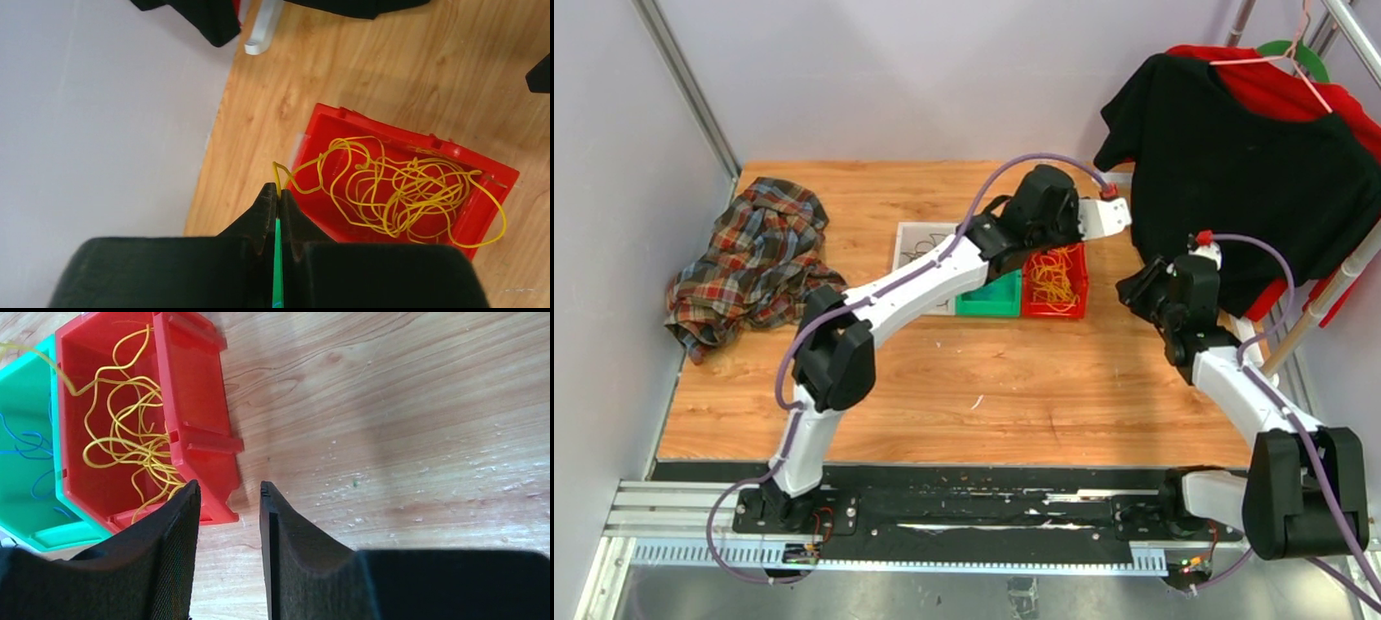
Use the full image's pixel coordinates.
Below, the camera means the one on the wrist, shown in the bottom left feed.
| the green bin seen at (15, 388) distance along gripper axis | 7.6 inches |
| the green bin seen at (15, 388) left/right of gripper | left |
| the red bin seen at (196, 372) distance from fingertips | 5.4 inches |
